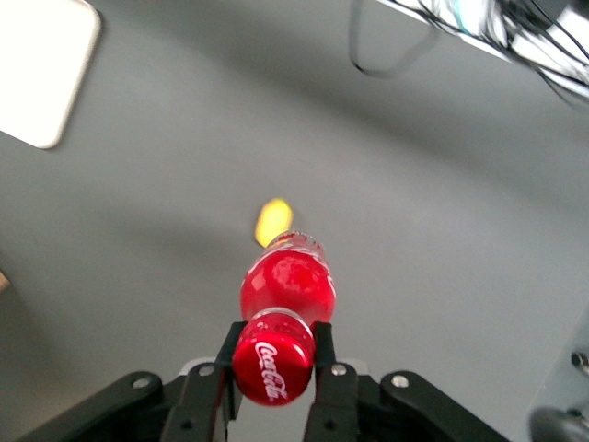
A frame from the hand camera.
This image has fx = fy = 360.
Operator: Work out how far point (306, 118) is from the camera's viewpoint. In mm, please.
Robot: ~612 mm.
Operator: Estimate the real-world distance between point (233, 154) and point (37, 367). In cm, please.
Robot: ~56.0 cm.
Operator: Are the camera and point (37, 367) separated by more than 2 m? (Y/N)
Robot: N.
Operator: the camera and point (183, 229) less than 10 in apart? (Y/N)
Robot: N.
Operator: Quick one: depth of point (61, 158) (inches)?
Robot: ~24.9 in.
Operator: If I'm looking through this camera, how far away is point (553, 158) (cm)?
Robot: ~60.8 cm.
